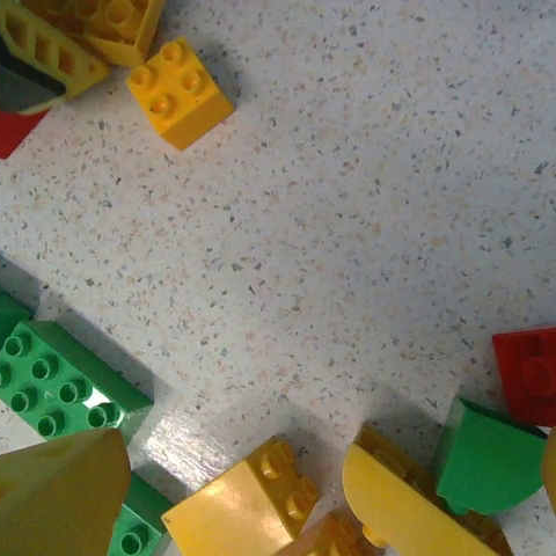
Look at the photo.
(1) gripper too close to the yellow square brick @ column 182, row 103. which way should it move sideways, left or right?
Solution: right
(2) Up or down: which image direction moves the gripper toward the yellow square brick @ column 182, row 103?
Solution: up
